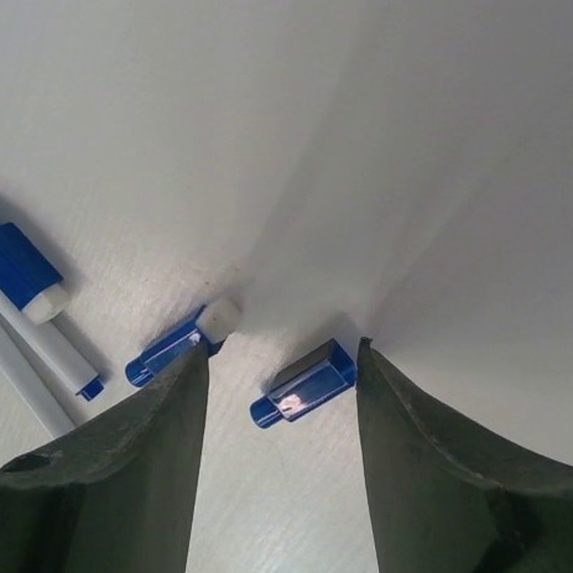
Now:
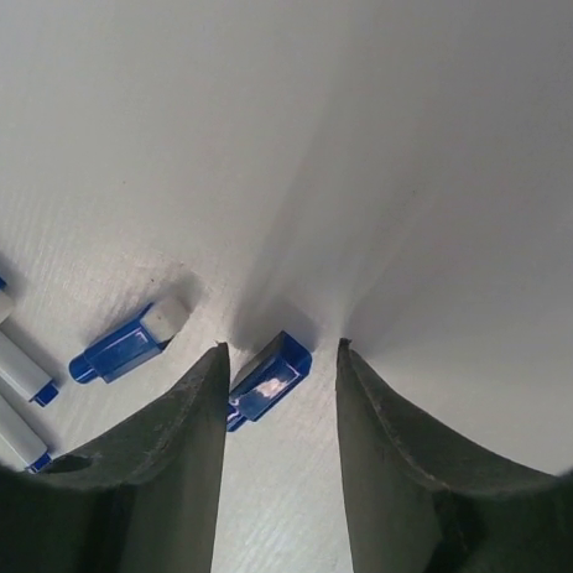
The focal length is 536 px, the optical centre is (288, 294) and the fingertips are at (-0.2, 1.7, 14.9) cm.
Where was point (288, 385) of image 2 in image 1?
[333, 393]
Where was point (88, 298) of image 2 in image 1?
[142, 297]
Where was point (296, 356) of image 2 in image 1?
[343, 364]
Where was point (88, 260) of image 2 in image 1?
[145, 260]
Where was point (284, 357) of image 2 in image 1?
[333, 364]
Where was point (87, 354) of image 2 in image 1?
[145, 354]
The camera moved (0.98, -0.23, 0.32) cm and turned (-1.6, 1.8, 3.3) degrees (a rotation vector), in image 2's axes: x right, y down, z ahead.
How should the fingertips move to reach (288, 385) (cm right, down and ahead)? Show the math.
In image 1: (333, 393)
Lens distortion: small
With the camera's turn undone = (333, 393) rotated by (1.6, -1.8, -3.3) degrees = (321, 375)
Parallax in x = 321 − 288 = 33 px
Pixels from centre = 321 − 288 = 33 px
Depth = (focal length × move right − pixels from centre × move ahead) ÷ parallax = (536 × 0.98 − 33 × 0.32) ÷ 33 = (525.28 − 10.56) ÷ 33 = 514.72 ÷ 33 = 15.6 cm
Right of the camera = (x − centre x) × depth ÷ focal length = (288 − 288) × 15.6 ÷ 536 = 0.0 cm
Down from the camera = (y − centre y) × depth ÷ focal length = (385 − 294) × 15.6 ÷ 536 = 2.6 cm
From the fingertips = (right, down, depth) − fingertips = (0.0, 2.6, 15.6) − (-0.2, 1.7, 14.9) = (0.2, 0.9, 0.7) cm
Would closing now pinch that exact spot? maybe
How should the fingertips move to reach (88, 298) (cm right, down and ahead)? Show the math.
In image 1: (142, 297)
Lens distortion: small
With the camera's turn undone = (142, 297) rotated by (1.6, -1.8, -3.3) degrees = (124, 291)
Parallax in x = 124 − 88 = 36 px
Pixels from centre = 124 − 288 = -164 px
Depth = (focal length × move right − pixels from centre × move ahead) ÷ parallax = (536 × 0.98 − (-164) × 0.32) ÷ 36 = (525.28 − (-52.48)) ÷ 36 = 577.76 ÷ 36 = 16.0 cm
Right of the camera = (x − centre x) × depth ÷ focal length = (88 − 288) × 16.0 ÷ 536 = -6.0 cm
Down from the camera = (y − centre y) × depth ÷ focal length = (298 − 294) × 16.0 ÷ 536 = 0.1 cm
From the fingertips = (right, down, depth) − fingertips = (-6.0, 0.1, 16.0) − (-0.2, 1.7, 14.9) = (-5.8, -1.6, 1.1) cm
Would closing now pinch that exact spot? no
